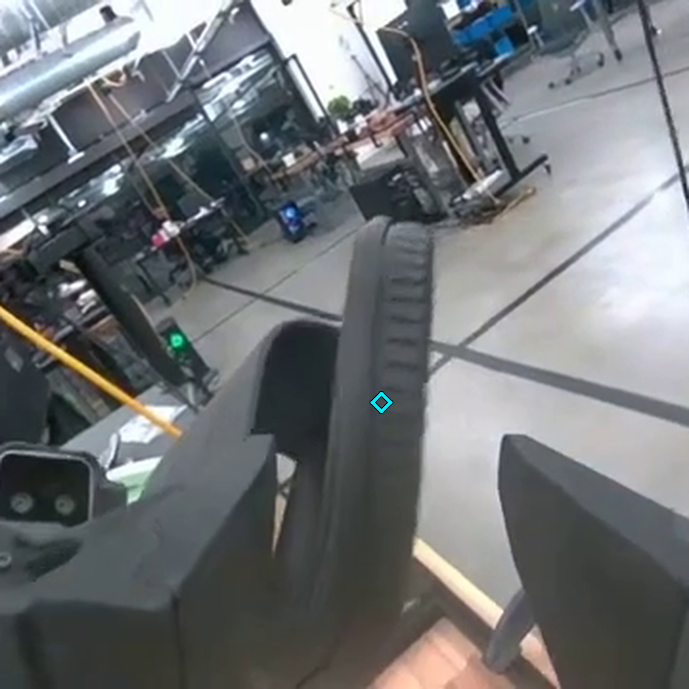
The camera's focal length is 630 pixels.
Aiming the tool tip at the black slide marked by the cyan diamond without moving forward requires 2 millimeters to the left and 1 millimeter up.
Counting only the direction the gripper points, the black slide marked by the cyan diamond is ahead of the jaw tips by 18 millimeters.
